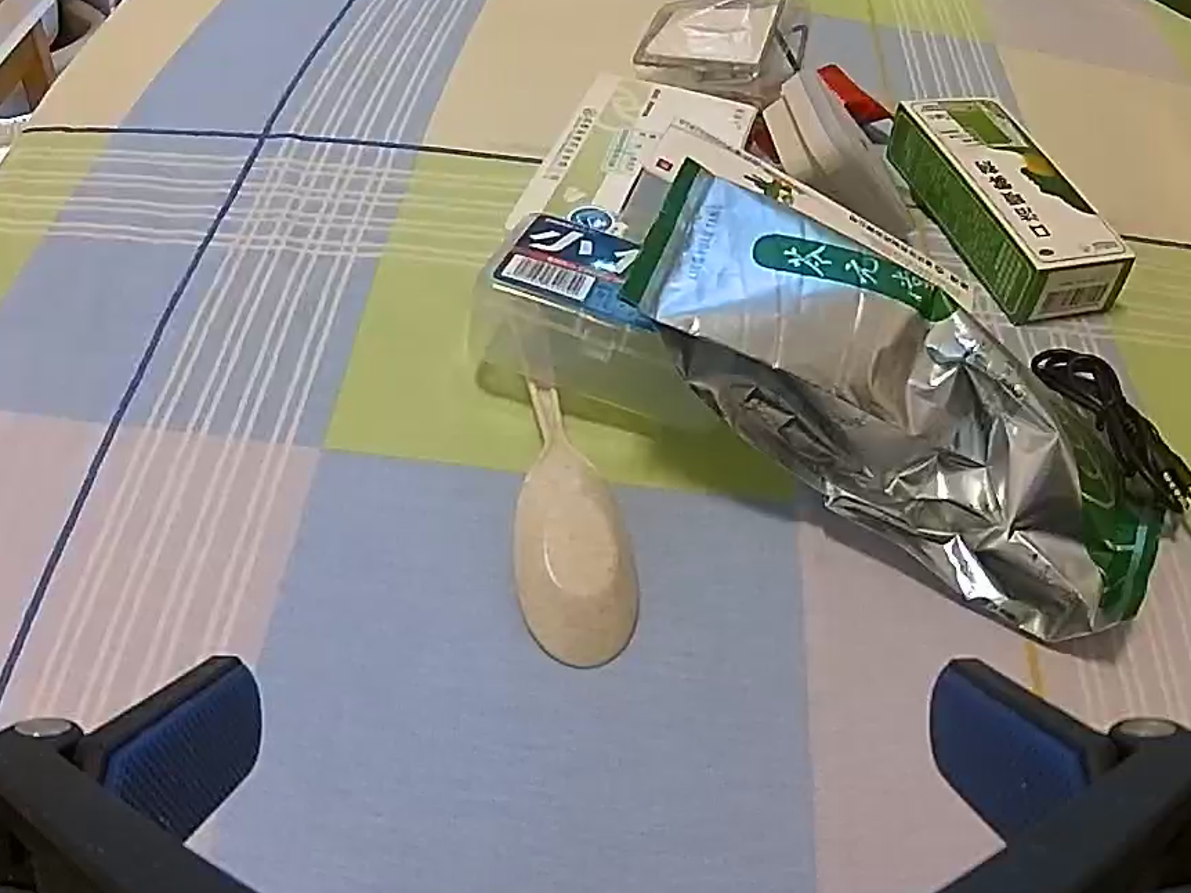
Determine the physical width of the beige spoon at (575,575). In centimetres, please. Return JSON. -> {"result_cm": 3.0}
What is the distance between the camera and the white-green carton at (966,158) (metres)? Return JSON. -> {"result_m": 0.404}
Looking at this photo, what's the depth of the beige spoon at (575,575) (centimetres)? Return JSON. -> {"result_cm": 27.3}
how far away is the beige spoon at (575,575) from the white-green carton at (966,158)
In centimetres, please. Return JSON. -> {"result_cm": 25.6}
